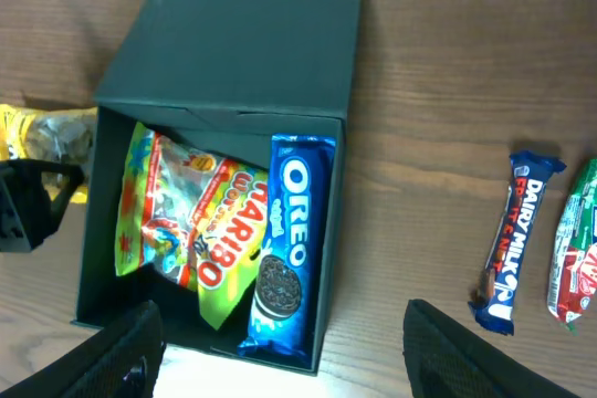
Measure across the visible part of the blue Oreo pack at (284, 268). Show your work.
Actual size ≈ 16.8 cm
Opposite edges: (273, 351), (303, 136)
Size in pixels = √((303 - 273)² + (351 - 136)²) = 217 px
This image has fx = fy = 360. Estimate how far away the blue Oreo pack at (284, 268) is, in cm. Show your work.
Distance from the camera = focal length × actual size / size in pixels = 360 × 16.8 / 217 = 27.9 cm
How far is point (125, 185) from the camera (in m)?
0.321
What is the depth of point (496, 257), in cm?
27.7
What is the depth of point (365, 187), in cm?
32.0
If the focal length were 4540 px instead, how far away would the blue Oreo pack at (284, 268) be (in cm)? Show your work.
Distance from the camera = focal length × actual size / size in pixels = 4540 × 16.8 / 217 = 351.5 cm
